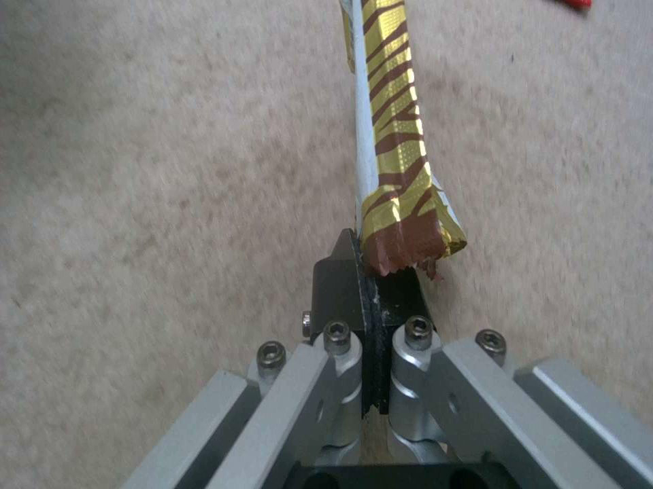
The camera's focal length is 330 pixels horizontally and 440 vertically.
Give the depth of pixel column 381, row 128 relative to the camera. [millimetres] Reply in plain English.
Along the camera's viewing axis, pixel column 381, row 128 is 126 millimetres out.

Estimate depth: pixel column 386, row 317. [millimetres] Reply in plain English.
In camera coordinates, pixel column 386, row 317 has a depth of 106 millimetres.

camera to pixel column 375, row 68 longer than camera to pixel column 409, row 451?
yep

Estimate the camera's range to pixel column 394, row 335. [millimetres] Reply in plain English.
The depth at pixel column 394, row 335 is 103 millimetres.

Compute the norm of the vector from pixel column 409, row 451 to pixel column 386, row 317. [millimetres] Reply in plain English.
Pixel column 386, row 317 lies at a distance from pixel column 409, row 451 of about 32 millimetres.

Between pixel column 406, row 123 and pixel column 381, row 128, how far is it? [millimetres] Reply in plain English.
distance from pixel column 381, row 128 to pixel column 406, row 123 is roughly 10 millimetres

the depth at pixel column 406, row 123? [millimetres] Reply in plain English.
From the look of it, pixel column 406, row 123 is 120 millimetres from the camera.

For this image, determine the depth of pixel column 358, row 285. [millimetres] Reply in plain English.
The distance between the camera and pixel column 358, row 285 comes out to 115 millimetres.

